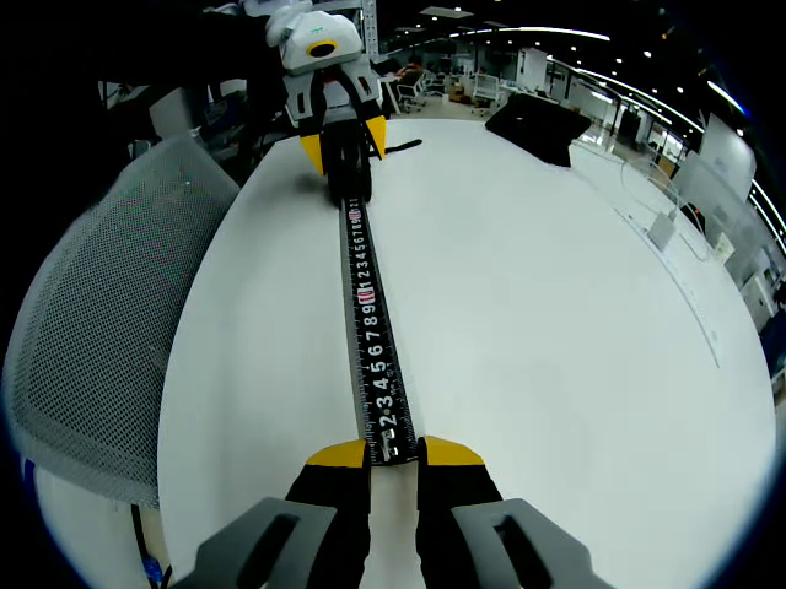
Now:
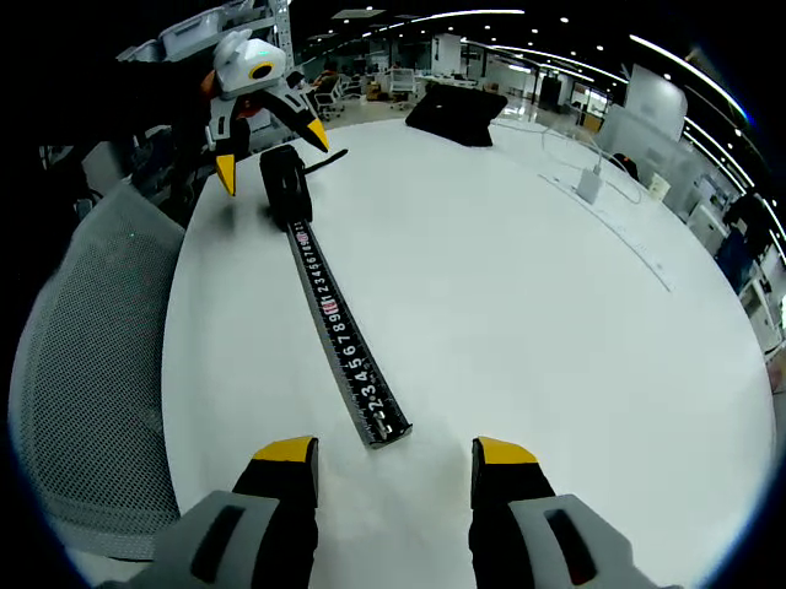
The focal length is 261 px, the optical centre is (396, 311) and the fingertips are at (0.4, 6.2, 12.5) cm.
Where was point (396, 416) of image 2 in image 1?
[407, 440]
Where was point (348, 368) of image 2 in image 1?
[368, 371]
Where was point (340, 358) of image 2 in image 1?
[362, 358]
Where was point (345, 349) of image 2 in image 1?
[371, 347]
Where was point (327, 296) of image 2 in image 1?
[366, 282]
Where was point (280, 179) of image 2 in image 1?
[339, 150]
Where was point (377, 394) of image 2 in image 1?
[393, 409]
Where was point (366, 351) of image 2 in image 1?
[394, 356]
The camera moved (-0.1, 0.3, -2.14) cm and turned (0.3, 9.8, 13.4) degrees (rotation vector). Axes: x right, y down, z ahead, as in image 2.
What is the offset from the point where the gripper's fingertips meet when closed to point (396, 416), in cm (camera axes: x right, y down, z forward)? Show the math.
Same point in image 1: (407, 440)
Lens distortion: too large to triangulate
Depth by eye ~ 13.9 cm
Right of the camera ~ 0.0 cm
Down from the camera ~ 6.0 cm
Offset = (right, down, depth) - fingertips = (0.0, 6.0, 13.9) - (0.4, 6.2, 12.5) = (-0.4, -0.2, 1.4) cm
Between the fingers? maybe
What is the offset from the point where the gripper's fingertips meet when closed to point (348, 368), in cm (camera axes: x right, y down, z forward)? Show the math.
Same point in image 1: (368, 371)
Lens distortion: too large to triangulate
Depth by eye ~ 15.9 cm
Right of the camera = (x - centre x) * depth / focal length = (348 - 396) * 15.9 / 261 = -2.9 cm
Down from the camera = (y - centre y) * depth / focal length = (368 - 311) * 15.9 / 261 = 3.5 cm
Offset = (right, down, depth) - fingertips = (-2.9, 3.5, 15.9) - (0.4, 6.2, 12.5) = (-3.3, -2.7, 3.4) cm
Between the fingers? no
